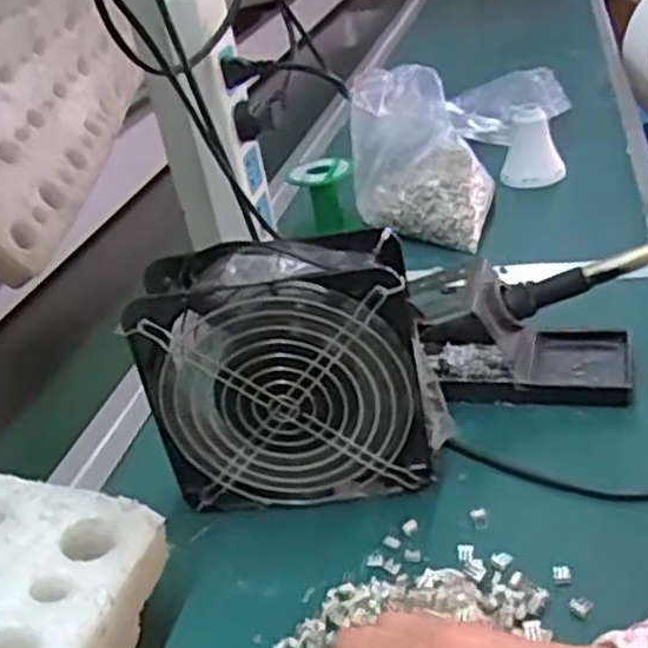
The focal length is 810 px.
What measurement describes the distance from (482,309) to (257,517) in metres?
0.185

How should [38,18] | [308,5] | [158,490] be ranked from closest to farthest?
[158,490], [38,18], [308,5]

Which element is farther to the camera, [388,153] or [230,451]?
[388,153]

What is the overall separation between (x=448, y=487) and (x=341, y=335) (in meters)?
0.118

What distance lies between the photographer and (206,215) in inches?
26.39

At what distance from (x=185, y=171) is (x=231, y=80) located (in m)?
0.086

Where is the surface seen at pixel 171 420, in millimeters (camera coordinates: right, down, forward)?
(-86, 54, 456)

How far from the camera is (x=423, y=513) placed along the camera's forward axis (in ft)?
1.486

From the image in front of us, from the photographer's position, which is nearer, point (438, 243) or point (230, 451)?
point (230, 451)

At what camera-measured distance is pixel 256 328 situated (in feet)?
1.372

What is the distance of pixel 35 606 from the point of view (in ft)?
1.158

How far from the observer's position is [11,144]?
76.6 cm

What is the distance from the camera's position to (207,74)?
594 millimetres

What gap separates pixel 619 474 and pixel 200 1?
424 millimetres

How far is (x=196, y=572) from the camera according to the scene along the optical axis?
1.497 feet

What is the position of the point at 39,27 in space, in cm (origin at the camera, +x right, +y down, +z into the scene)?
(-28.8, -29.9, 80.9)

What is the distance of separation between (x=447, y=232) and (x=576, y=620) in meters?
0.399

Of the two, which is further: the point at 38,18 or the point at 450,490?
the point at 38,18

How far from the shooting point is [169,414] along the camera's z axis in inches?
17.88

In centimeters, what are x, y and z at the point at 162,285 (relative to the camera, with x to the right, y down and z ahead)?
(-9.4, -2.2, 46.6)

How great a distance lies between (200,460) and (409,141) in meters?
0.411

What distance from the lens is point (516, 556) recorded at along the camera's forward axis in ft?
1.366

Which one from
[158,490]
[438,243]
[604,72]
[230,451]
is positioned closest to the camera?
[230,451]
